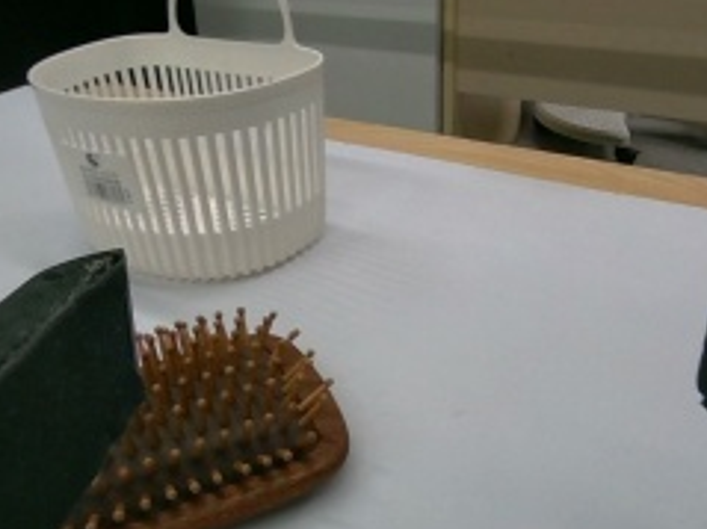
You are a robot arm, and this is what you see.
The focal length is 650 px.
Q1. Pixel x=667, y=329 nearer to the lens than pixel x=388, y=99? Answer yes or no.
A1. yes

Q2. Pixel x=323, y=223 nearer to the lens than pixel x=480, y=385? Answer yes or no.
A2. no

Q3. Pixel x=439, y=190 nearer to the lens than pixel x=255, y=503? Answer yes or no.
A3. no

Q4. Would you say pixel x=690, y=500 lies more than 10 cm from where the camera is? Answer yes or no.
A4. yes

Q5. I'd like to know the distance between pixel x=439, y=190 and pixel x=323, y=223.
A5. The vector from pixel x=439, y=190 to pixel x=323, y=223 has a length of 8.4 cm.

